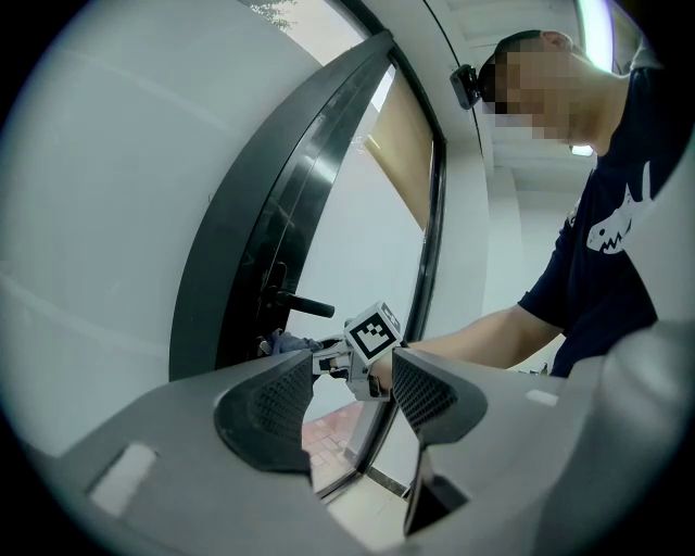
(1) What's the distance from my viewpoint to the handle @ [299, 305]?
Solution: roughly 0.255 m
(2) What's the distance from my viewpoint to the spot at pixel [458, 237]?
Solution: roughly 0.862 m
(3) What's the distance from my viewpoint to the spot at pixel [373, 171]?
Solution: roughly 0.453 m
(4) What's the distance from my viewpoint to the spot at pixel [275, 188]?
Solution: roughly 0.214 m
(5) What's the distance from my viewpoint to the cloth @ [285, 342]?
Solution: roughly 0.266 m
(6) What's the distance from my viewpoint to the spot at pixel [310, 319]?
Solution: roughly 0.352 m
